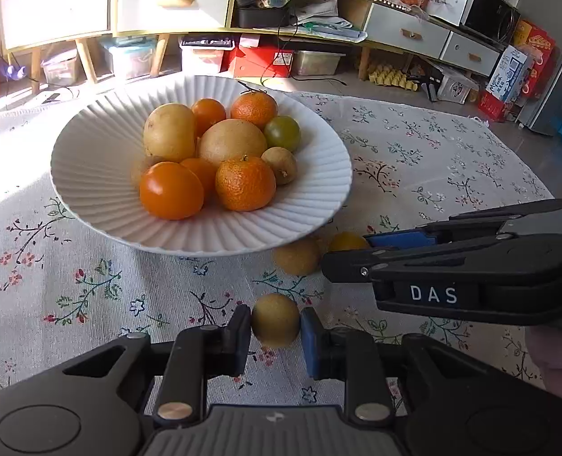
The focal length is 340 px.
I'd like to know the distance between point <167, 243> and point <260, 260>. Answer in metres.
Around 0.068 metres, point to point.

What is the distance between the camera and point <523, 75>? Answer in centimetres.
About 132.3 centimetres.

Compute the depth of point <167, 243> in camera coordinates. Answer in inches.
Looks like 6.0 inches.

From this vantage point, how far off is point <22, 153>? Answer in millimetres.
219 millimetres from the camera.

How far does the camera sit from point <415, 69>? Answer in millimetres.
1430 millimetres or so.

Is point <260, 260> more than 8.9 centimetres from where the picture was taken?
yep

